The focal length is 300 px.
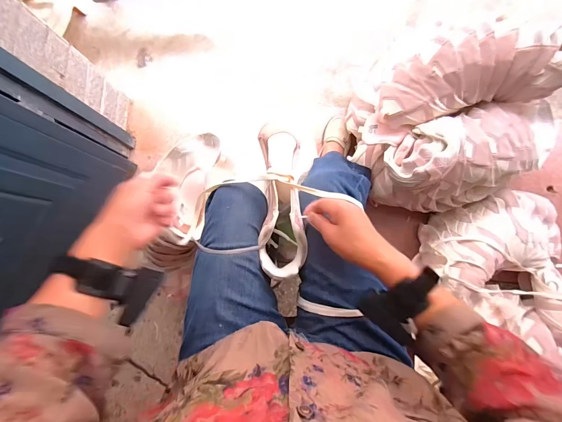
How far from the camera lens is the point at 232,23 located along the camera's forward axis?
1.112m

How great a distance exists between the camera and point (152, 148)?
0.996 meters

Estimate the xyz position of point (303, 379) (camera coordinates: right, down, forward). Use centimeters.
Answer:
(2.0, 14.8, 26.2)

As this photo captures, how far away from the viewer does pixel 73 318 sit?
0.931ft

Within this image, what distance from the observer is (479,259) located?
27.25 inches

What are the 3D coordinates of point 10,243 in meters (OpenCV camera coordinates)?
(-0.608, 0.073, 0.667)

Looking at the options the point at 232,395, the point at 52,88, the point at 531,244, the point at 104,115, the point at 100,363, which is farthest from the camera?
the point at 104,115

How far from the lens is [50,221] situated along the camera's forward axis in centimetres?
74.5

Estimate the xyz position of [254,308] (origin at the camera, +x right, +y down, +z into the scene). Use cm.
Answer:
(-4.0, 14.7, 44.9)

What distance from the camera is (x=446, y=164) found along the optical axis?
59.8cm

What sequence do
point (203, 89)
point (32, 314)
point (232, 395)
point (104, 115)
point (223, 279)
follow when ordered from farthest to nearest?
1. point (203, 89)
2. point (104, 115)
3. point (223, 279)
4. point (32, 314)
5. point (232, 395)

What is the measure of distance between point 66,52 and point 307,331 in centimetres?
85.2

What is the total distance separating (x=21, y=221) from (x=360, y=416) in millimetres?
809

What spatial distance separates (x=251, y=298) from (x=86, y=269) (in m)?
0.227

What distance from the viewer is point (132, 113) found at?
99.0cm

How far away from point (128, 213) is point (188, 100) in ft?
2.732

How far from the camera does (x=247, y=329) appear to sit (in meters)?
0.354

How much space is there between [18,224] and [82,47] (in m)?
0.760

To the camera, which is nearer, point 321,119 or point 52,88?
point 52,88

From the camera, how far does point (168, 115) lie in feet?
3.368

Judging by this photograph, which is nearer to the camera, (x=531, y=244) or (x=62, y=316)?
(x=62, y=316)

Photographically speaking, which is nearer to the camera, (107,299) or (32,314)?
(32,314)

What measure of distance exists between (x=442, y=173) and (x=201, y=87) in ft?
2.842
